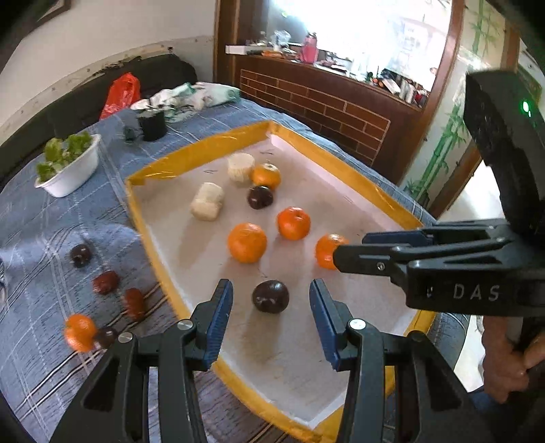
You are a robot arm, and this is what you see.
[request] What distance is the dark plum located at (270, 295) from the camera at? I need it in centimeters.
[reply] 15.9 cm
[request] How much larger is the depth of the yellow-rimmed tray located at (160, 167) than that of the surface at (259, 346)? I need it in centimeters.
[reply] 7.7 cm
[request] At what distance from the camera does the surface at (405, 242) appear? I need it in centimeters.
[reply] 13.4 cm
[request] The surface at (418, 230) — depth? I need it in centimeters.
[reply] 12.8 cm
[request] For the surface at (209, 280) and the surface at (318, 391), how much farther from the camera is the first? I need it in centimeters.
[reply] 5.4 cm
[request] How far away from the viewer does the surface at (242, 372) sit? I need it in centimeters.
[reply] 13.7 cm
